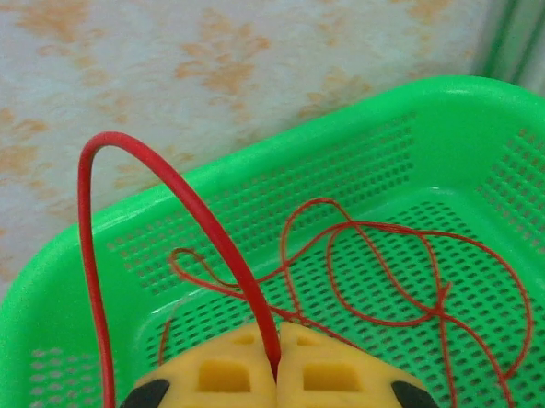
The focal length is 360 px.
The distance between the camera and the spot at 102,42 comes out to 19 centimeters.
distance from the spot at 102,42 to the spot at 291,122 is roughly 13 centimeters
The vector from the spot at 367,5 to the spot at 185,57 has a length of 12 centimeters.
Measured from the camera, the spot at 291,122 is 27 centimeters away.
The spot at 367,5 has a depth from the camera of 22 centimeters.
